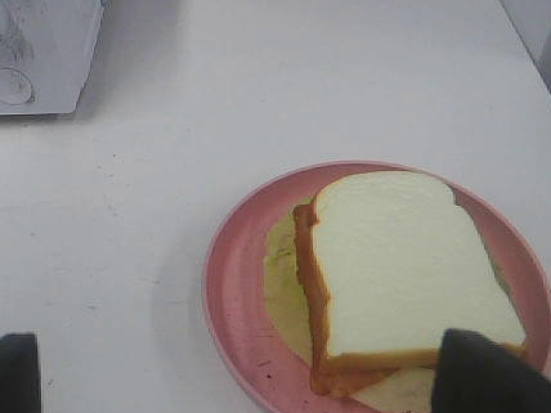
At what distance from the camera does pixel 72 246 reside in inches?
17.60

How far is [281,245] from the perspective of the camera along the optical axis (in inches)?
16.68

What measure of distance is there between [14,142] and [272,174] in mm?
215

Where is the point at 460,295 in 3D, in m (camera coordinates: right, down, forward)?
(0.102, 0.049, 0.365)

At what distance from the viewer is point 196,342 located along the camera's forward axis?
39.8 cm

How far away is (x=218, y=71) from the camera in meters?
0.587

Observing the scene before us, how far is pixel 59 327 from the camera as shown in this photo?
403 mm

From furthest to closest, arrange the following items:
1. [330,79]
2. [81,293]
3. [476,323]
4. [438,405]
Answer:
[330,79] > [81,293] > [476,323] > [438,405]

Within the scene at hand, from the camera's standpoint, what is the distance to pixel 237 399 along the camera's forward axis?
1.226 ft

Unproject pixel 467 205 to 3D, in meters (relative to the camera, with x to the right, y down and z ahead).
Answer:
(0.132, -0.001, 0.452)

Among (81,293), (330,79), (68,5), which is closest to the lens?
(81,293)

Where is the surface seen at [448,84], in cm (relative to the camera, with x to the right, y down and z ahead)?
(15.2, -10.8, 58.1)

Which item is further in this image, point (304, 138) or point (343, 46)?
point (343, 46)

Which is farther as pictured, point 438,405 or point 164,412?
point 164,412

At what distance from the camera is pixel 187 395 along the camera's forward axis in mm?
374

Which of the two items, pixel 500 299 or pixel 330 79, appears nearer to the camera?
pixel 500 299

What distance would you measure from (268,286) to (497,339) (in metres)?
0.137

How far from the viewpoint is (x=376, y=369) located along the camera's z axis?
0.355m

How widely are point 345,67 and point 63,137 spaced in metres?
0.258

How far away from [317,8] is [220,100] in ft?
0.570

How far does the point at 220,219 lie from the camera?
467 millimetres

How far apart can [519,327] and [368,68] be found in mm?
307

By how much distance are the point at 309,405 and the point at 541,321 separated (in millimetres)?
149
